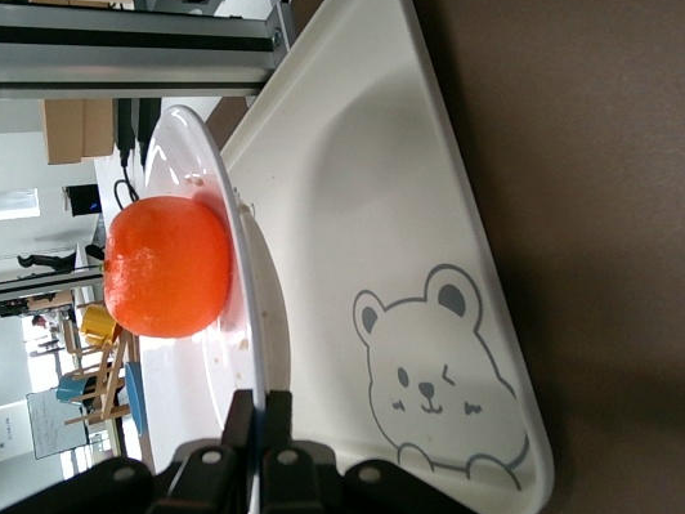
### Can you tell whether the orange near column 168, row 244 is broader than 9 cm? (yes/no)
No

